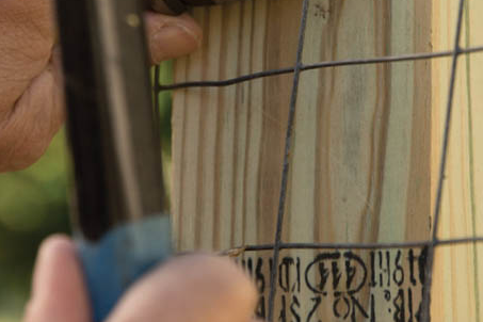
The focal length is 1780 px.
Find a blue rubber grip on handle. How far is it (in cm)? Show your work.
Position in the image: (123, 259)
Edge pixels: (90, 300), (166, 213)
Size in the image = √((166 - 90)² + (300 - 213)²) = 116 px
Physical size ≈ 3.7 cm
Distance from the camera = focal length · physical size / size in the image = 1780 · 3.7 / 116 = 56.8 cm
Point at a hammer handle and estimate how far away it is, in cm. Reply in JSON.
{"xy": [107, 83], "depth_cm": 57.7}
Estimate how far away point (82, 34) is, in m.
0.578
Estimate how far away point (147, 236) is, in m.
0.575
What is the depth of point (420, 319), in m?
0.764
